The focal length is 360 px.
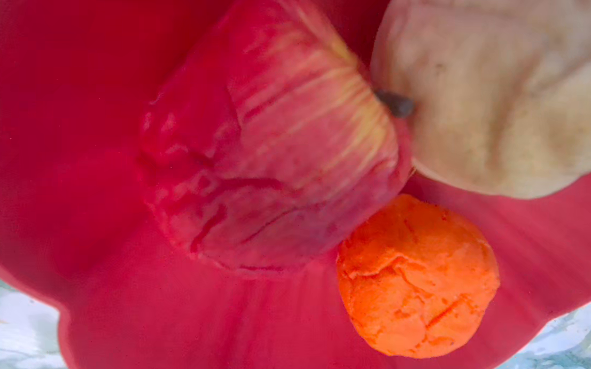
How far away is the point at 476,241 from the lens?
5.75 inches

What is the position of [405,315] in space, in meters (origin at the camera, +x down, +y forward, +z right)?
(0.049, 0.142, 0.044)

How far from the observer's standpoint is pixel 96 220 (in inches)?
4.27

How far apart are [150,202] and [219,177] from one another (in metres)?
0.024

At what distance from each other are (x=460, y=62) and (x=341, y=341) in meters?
0.150

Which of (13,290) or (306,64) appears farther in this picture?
(13,290)

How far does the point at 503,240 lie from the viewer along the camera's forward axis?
0.635 feet

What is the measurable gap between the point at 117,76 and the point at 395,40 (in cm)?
7.2

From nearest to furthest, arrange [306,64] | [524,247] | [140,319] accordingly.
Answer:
1. [306,64]
2. [140,319]
3. [524,247]

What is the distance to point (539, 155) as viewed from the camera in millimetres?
80

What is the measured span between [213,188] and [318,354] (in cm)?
13.8

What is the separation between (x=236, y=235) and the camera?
8.4 cm

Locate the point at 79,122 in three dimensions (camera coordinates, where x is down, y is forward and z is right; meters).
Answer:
(-0.015, 0.091, -0.056)

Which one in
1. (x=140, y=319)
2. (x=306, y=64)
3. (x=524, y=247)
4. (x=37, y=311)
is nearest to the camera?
(x=306, y=64)

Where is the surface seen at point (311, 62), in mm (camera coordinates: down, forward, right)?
(-23, 75, 3)

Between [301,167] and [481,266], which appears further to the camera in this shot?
[481,266]

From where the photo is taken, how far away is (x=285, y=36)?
7.5 cm

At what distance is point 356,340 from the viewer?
19.2cm

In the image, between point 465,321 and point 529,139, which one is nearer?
point 529,139

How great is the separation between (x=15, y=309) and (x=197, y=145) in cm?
14.5

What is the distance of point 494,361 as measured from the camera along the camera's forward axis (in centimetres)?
19.3

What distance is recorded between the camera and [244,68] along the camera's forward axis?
7.5 cm

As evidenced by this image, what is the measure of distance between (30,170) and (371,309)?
12.2 centimetres
